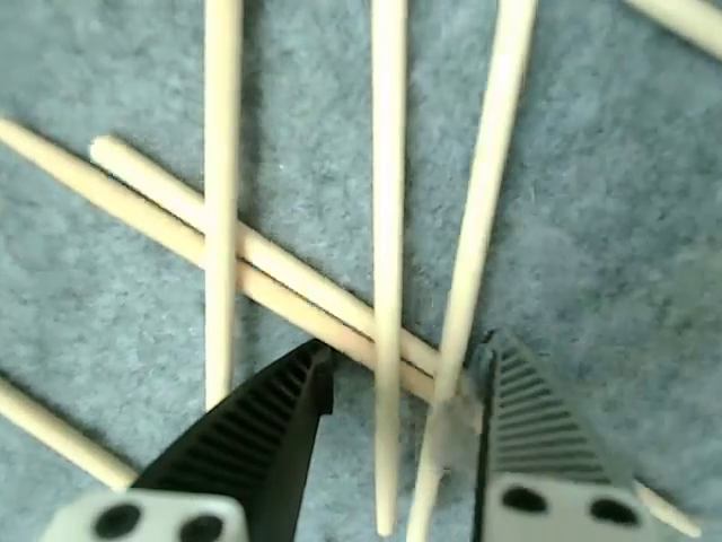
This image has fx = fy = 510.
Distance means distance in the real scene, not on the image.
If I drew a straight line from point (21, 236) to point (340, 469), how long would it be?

~93 millimeters

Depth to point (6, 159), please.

It's about 95 millimeters away.

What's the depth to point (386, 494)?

Looks like 128 millimeters.

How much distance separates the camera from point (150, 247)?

About 103 millimeters from the camera.

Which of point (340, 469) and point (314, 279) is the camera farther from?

Point (340, 469), by depth.

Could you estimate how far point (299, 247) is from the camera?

About 105 millimeters from the camera.

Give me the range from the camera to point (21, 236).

I'd say 102 millimeters.

